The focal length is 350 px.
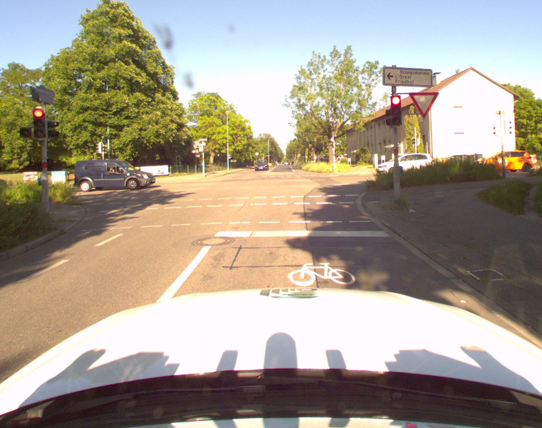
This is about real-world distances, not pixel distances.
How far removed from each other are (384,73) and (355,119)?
84.9ft

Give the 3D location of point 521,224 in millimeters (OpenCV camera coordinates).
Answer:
(4874, 197, 6742)

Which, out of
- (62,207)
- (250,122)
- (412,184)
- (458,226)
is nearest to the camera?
(458,226)

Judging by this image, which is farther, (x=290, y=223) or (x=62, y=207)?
(x=62, y=207)

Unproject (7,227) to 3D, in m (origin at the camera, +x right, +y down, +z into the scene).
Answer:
(-5.05, 0.21, 7.05)

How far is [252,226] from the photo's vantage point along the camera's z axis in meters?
7.73

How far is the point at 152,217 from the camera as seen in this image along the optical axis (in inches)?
386

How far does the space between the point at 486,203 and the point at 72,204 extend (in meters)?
14.0

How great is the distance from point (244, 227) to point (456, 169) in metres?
10.4

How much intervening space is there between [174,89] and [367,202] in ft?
117

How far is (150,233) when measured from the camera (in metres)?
7.60

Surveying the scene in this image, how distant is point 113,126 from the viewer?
3072 cm

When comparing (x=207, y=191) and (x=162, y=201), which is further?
(x=207, y=191)

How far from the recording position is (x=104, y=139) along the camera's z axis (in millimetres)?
28827

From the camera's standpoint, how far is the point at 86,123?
28647mm

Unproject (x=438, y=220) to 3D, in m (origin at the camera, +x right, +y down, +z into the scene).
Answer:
(3.65, 0.13, 7.59)

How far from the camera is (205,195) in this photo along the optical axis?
49.7ft

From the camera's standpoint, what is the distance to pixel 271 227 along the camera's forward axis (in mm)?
7934

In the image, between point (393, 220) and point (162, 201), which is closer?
point (393, 220)

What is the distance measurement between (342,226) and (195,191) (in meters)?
11.5

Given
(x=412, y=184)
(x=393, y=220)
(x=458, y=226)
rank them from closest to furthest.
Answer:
(x=458, y=226)
(x=393, y=220)
(x=412, y=184)

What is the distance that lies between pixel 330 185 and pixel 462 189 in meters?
7.42

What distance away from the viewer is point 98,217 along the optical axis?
1067 centimetres
